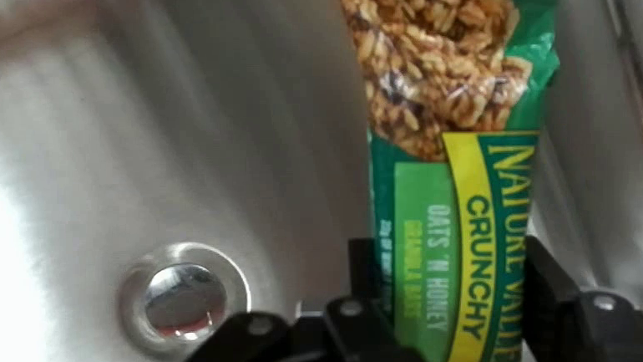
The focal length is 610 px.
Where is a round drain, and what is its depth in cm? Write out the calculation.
Position in the image: (183, 291)
Endpoints: (125, 329), (229, 260)
Size in the image = √((229 - 125)² + (329 - 260)²) = 125 px
Real size ≈ 6.5 cm
Depth = focal length × real size / size in the image = 610 × 6.5 / 125 = 31.7 cm
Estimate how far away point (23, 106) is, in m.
0.286
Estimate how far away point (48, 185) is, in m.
0.295
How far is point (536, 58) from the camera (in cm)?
13.2
